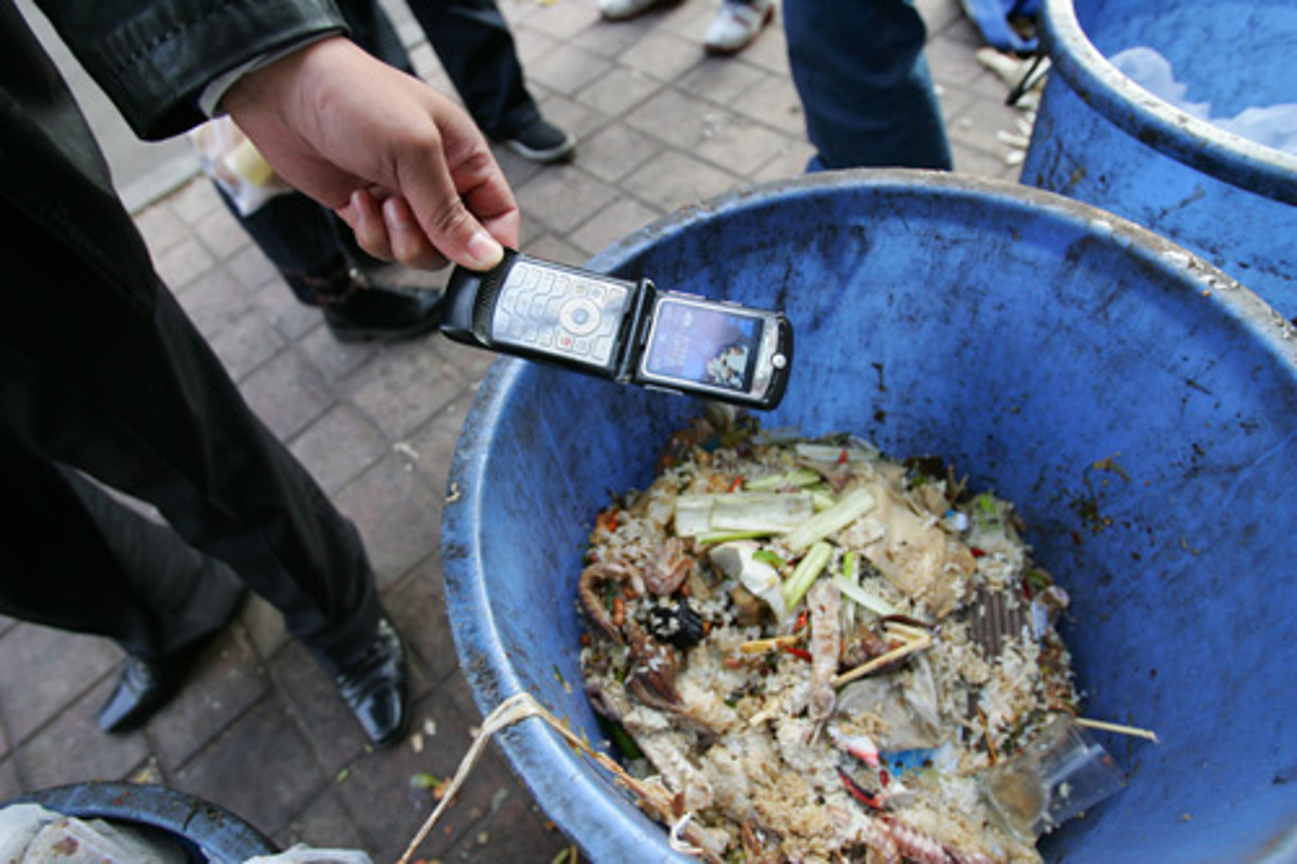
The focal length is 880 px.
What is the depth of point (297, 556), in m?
0.645
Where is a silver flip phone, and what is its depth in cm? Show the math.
Position in the image: (621, 330)
Endpoints: (447, 294), (789, 364)
Apparent span = √((789 − 447)² + (364 − 294)²) = 349 px
True span ≈ 19.0 cm
Depth = focal length × true span ÷ apparent span = 880 × 19.0 ÷ 349 = 47.9 cm
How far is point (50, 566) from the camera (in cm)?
63.2
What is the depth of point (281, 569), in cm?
64.0
